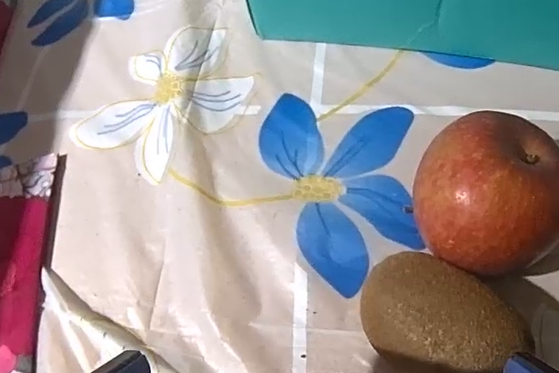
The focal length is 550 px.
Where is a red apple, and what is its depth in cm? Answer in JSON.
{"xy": [493, 184], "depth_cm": 18.7}
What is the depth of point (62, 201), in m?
0.271
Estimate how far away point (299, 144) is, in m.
0.272
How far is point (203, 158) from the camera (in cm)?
27.0
